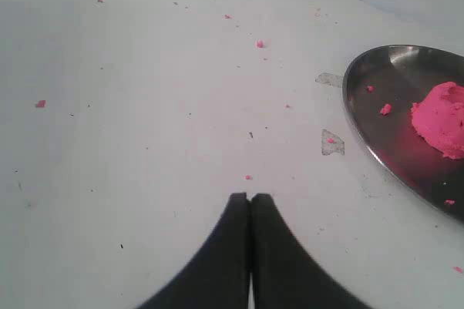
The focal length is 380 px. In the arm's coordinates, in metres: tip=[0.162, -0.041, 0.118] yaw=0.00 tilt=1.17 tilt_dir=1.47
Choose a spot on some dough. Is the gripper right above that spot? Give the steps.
Dough: at (452, 119)
Going straight down, the gripper lands: below the picture
Gap right in the picture ≈ 0.201 m
Gap up in the picture ≈ 0.174 m
Picture right, in the arm's axes = (cos(yaw), sin(yaw)) = (cos(0.00), sin(0.00)) = (1.000, 0.000)
Picture up, in the arm's axes = (-sin(yaw), cos(yaw)) = (0.000, 1.000)
Move = gap right · picture right + gap up · picture up = 0.201 · (1.000, 0.000) + 0.174 · (0.000, 1.000) = (0.201, 0.174) m
Goal = tip + move = (0.162, -0.041) + (0.201, 0.174) = (0.363, 0.133) m
Distance to move = √(0.201² + 0.174²) = 0.266 m
Lined up (within 0.02 m)? 0.266 ≥ 0.02, so no
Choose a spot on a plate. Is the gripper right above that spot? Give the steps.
Plate: at (370, 146)
Going straight down, the gripper lands: below the picture
Gap right in the picture ≈ 0.134 m
Gap up in the picture ≈ 0.154 m
Picture right, in the arm's axes = (cos(yaw), sin(yaw)) = (cos(0.00), sin(0.00)) = (1.000, 0.000)
Picture up, in the arm's axes = (-sin(yaw), cos(yaw)) = (0.000, 1.000)
Move = gap right · picture right + gap up · picture up = 0.134 · (1.000, 0.000) + 0.154 · (0.000, 1.000) = (0.134, 0.154) m
Goal = tip + move = (0.162, -0.041) + (0.134, 0.154) = (0.296, 0.113) m
Distance to move = √(0.134² + 0.154²) = 0.204 m
Lined up (within 0.02 m)? 0.204 ≥ 0.02, so no
